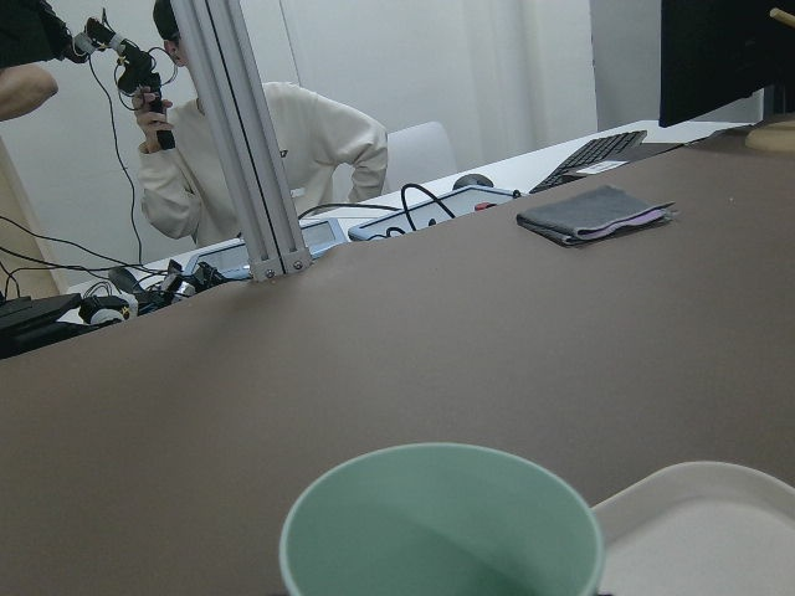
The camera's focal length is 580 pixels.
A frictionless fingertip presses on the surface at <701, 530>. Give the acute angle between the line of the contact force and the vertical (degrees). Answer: 1 deg
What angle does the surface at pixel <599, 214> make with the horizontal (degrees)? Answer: 1 deg
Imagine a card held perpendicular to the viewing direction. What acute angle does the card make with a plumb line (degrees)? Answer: 23 deg
